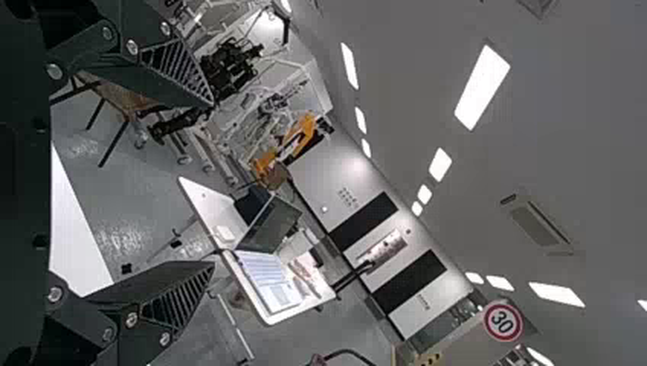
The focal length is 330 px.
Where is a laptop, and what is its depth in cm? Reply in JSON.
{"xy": [276, 217], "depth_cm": 124.2}
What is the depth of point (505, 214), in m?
4.319
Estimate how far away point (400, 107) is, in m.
5.130
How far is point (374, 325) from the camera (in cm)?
738.7
